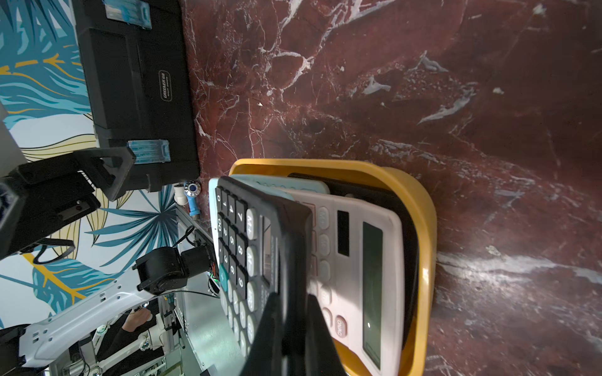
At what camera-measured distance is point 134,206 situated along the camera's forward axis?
26.98 inches

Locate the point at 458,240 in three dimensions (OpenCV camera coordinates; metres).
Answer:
(0.126, 0.040, 0.163)

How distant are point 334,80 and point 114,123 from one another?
0.440 m

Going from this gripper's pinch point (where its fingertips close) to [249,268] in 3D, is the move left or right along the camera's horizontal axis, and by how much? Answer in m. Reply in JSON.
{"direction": "left", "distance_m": 0.029}

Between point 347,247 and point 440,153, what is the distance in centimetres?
9.9

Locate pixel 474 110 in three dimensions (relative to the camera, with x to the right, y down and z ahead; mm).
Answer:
(123, -48, 145)

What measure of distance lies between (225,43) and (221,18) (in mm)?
38

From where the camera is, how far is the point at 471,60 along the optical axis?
5.62 inches

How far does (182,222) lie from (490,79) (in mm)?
809

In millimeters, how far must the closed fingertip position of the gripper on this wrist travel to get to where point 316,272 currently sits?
92

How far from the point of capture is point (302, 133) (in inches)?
10.40

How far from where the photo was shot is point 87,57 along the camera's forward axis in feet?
1.295

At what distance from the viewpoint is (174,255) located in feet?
1.567

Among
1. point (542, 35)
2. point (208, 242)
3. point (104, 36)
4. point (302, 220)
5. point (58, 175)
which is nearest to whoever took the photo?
point (302, 220)

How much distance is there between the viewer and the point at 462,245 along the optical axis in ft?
0.530

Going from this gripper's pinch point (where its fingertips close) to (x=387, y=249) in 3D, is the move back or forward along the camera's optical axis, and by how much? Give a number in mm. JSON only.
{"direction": "forward", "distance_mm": 33}

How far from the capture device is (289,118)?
276 millimetres

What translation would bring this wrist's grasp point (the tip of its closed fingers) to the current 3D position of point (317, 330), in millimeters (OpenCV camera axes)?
(7, -5, -24)

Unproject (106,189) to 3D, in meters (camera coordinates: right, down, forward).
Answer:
(-0.234, 0.005, 0.260)

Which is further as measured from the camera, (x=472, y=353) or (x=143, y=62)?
(x=143, y=62)

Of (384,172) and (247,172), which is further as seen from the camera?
(247,172)

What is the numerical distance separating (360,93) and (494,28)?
95 mm

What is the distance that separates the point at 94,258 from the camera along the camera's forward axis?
64.3cm

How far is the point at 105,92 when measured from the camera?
402mm

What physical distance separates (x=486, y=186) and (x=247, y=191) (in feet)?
0.535

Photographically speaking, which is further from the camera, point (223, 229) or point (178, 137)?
point (178, 137)

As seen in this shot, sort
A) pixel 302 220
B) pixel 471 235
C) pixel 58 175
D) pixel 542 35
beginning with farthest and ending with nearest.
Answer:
pixel 58 175
pixel 471 235
pixel 542 35
pixel 302 220
